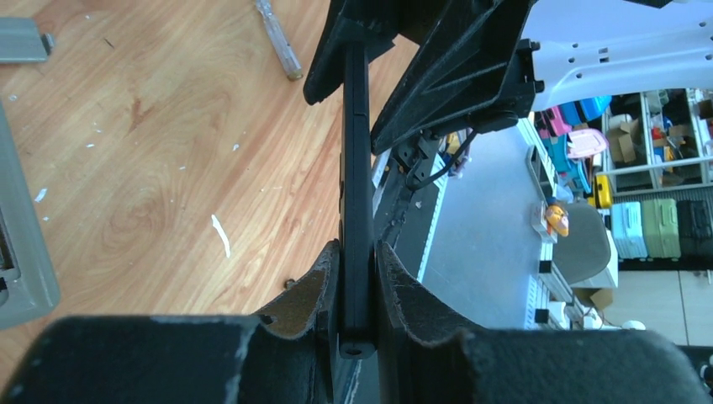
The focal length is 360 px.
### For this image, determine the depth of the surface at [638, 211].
147.7 in

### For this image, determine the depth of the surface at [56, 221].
8.0 in

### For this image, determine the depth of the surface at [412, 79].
6.4 in

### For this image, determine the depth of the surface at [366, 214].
5.2 in

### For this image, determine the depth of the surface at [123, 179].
9.0 in

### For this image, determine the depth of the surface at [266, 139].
12.3 in

